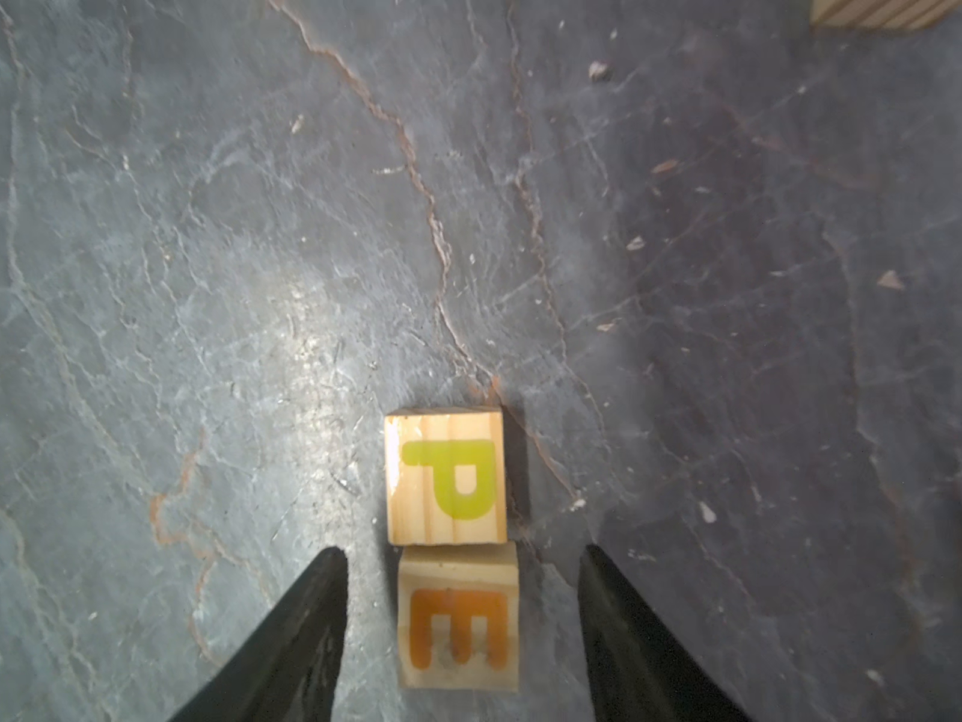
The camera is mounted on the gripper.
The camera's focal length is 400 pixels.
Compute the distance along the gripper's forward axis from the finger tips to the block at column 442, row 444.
0.017 m
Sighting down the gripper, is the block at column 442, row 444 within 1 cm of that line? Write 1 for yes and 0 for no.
0
